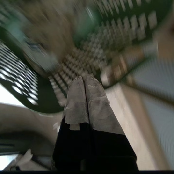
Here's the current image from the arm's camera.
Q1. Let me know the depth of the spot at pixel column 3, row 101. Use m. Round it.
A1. 0.56 m

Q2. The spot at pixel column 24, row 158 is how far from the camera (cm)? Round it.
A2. 40 cm

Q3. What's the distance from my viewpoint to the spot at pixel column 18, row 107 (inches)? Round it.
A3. 23 in

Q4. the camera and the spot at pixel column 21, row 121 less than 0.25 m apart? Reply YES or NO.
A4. NO

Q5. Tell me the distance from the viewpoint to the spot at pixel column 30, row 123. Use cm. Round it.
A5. 61 cm

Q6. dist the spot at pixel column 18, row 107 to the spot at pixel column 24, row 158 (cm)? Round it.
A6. 24 cm

